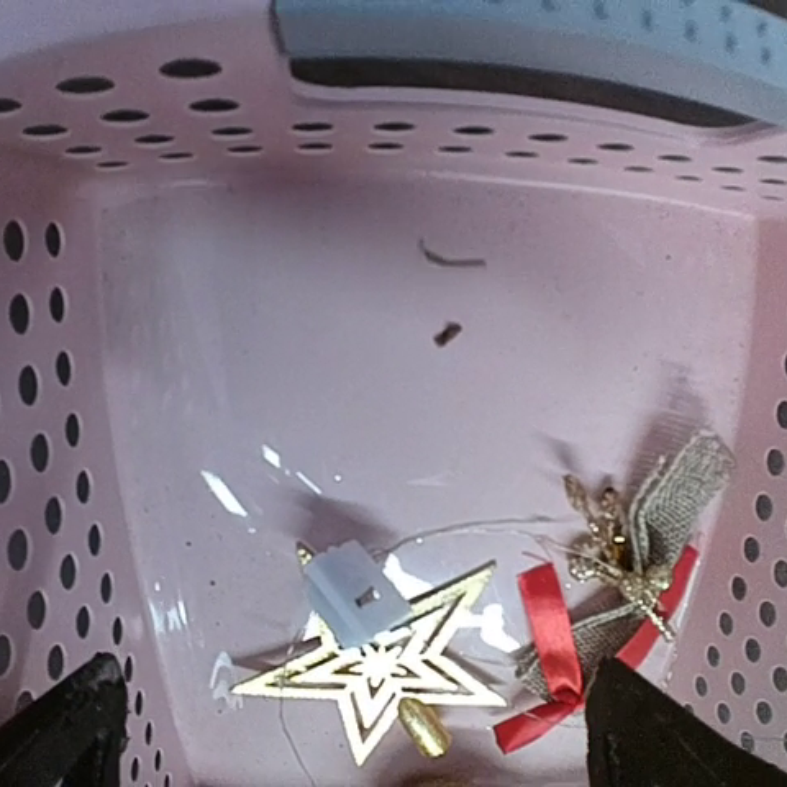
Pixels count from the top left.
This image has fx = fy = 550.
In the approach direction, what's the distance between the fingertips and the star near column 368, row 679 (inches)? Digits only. 2.0
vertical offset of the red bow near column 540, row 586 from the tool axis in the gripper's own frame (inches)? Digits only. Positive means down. 1.1
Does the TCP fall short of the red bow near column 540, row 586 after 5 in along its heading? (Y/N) N
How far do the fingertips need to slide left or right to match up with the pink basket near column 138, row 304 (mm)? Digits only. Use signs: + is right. -56
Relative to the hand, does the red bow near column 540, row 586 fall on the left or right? right
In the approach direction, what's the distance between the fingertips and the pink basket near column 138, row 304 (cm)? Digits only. 6.7
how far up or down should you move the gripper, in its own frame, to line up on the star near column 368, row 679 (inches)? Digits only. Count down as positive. 2.4
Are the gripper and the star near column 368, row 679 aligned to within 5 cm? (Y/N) N
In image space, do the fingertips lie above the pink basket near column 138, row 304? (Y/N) N
